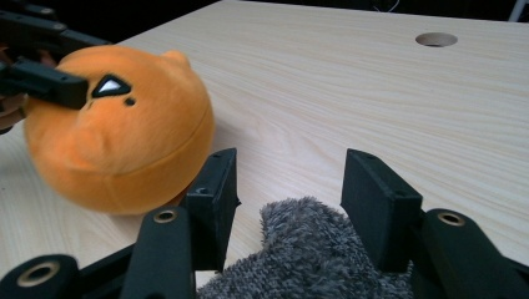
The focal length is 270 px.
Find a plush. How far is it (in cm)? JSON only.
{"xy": [120, 151], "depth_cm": 15.7}
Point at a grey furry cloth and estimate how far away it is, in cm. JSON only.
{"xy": [311, 264], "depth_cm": 12.7}
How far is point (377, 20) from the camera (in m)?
0.445
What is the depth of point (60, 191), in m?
0.165
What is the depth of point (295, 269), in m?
0.126
